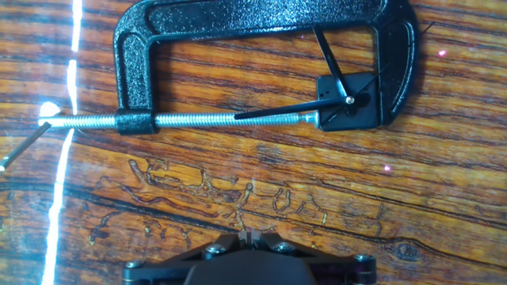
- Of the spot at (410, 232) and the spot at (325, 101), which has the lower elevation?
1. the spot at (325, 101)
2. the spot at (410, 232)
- 2
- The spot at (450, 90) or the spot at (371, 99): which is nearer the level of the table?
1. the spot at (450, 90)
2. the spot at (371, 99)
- 1
